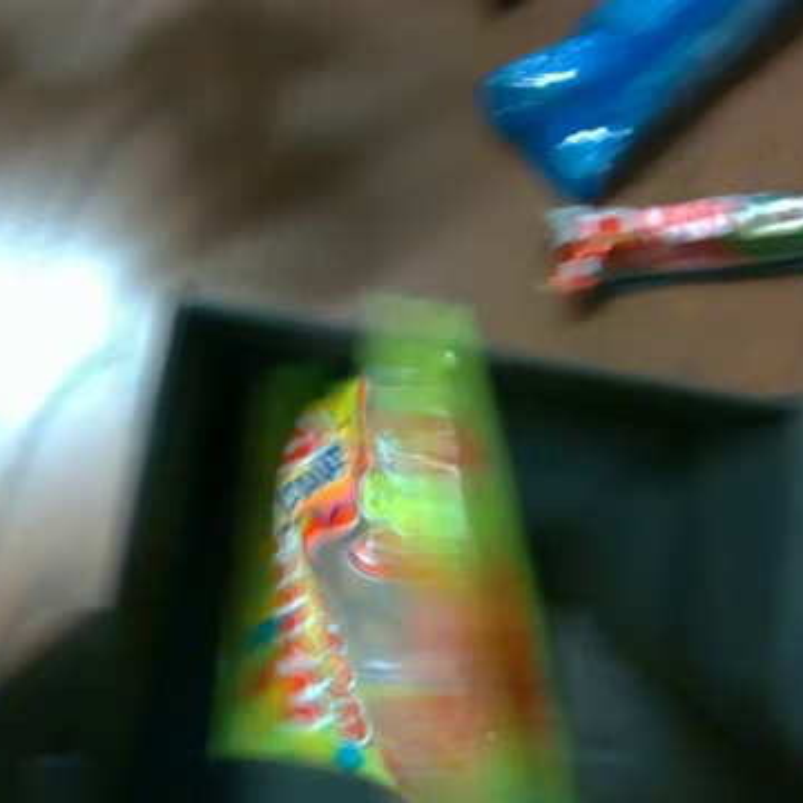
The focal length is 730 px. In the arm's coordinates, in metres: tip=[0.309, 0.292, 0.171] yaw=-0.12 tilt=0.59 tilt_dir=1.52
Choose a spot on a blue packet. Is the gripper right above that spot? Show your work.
Blue packet: at (576, 101)
Spot straight below the gripper: (349, 566)
Gap right in the picture ≈ 0.084 m
Gap up in the picture ≈ 0.167 m
Picture right, in the arm's axes = (cos(yaw), sin(yaw)) = (cos(-0.12), sin(-0.12)) = (0.993, -0.120)
Picture up, in the arm's axes = (-sin(yaw), cos(yaw)) = (0.120, 0.993)
Move = gap right × picture right + gap up × picture up = 0.084 × (0.993, -0.120) + 0.167 × (0.120, 0.993) = (0.103, 0.156) m
New position = tip + move = (0.309, 0.292) + (0.103, 0.156) = (0.412, 0.448) m
Length of the move = √(0.103² + 0.156²) = 0.187 m
Lined up (within 0.02 m)? 0.187 ≥ 0.02, so no
